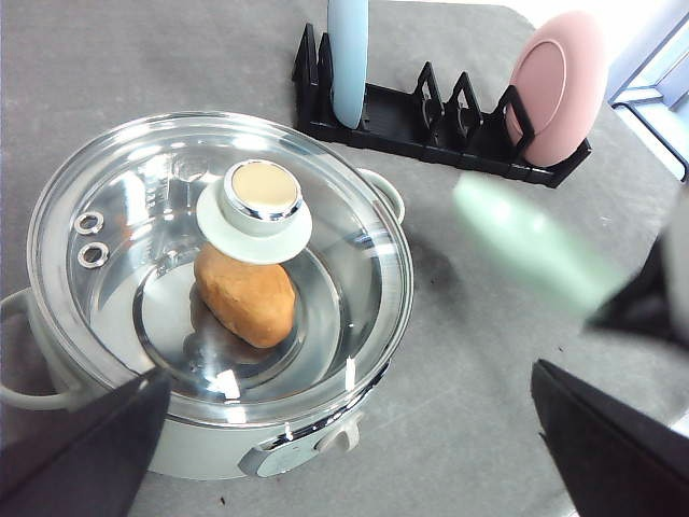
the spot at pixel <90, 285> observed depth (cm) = 33
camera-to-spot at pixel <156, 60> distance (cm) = 61
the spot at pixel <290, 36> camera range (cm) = 74
